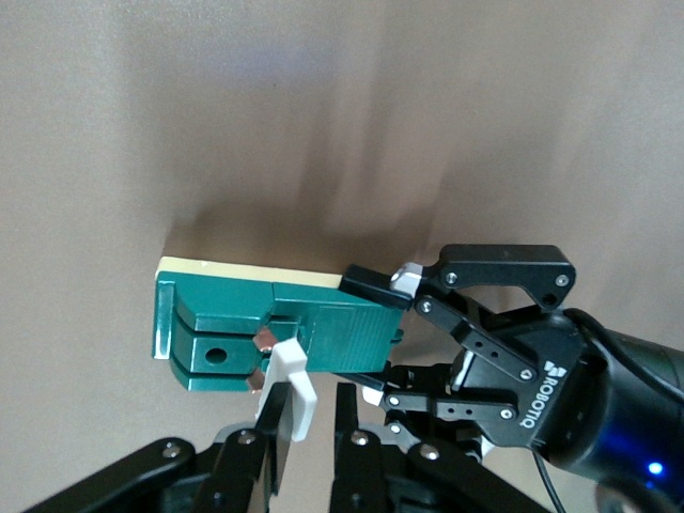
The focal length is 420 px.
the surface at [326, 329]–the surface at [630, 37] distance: 20.6 cm
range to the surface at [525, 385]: 19.9 cm
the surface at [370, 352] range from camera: 21.3 cm
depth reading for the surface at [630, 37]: 20.1 cm
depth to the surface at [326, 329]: 19.9 cm
